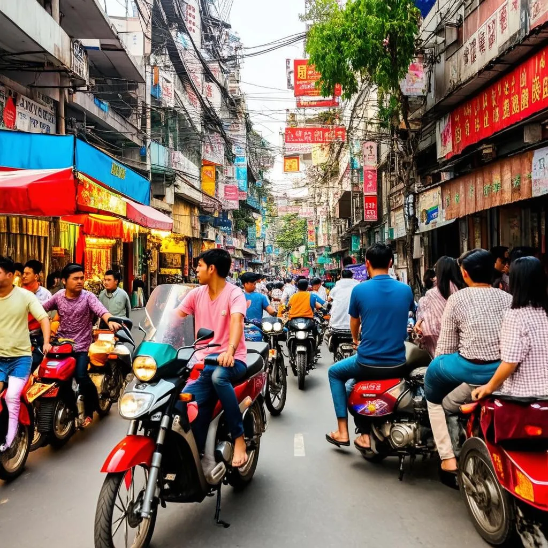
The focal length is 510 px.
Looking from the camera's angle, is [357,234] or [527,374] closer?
[527,374]

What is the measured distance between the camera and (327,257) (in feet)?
189

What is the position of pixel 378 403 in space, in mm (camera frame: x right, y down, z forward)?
(884, 1102, 4340)

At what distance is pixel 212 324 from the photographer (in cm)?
382

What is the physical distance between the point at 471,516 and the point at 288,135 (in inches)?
653

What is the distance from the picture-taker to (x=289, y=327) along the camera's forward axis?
834 centimetres

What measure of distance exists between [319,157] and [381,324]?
4987 cm

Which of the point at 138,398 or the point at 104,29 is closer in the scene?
the point at 138,398

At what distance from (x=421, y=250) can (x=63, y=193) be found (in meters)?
14.5

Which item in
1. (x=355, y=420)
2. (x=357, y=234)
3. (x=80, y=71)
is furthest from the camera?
(x=357, y=234)

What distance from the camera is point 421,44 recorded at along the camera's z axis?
14.1 meters

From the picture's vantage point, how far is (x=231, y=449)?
366 centimetres

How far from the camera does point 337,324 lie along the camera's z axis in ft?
26.8

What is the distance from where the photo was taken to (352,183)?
94.1 ft

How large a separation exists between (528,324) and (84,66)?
13.9m

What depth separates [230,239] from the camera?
159 ft

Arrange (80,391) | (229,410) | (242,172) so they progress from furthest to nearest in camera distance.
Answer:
(242,172)
(80,391)
(229,410)

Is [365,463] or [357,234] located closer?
[365,463]

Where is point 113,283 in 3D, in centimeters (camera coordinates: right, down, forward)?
(-226, 14, 720)

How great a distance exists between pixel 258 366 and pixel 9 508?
7.13 ft

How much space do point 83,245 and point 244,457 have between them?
973cm

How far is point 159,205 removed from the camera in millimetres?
24484

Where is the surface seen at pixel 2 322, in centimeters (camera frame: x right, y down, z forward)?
(-243, 43, 457)
